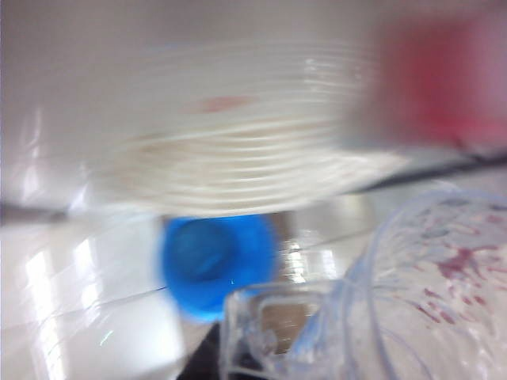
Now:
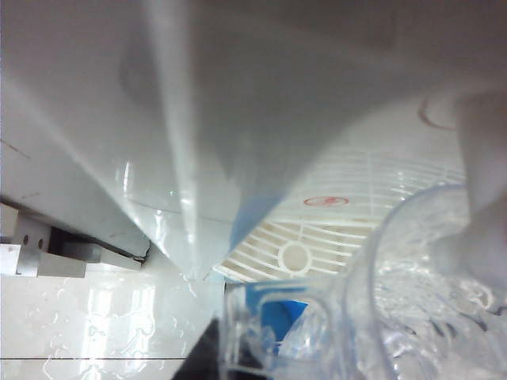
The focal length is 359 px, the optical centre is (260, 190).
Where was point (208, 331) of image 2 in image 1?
on the gripper
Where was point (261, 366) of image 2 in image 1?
on the gripper
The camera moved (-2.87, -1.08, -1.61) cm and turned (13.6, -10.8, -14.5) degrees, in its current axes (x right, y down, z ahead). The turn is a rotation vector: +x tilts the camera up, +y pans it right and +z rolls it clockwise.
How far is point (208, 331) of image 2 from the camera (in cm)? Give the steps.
Match in image 1: it moves with the camera, so can't triangulate
Depth by eye ≈ 9.0 cm
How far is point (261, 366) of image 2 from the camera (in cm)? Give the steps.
Match in image 1: it moves with the camera, so can't triangulate
Depth by eye ≈ 8.0 cm
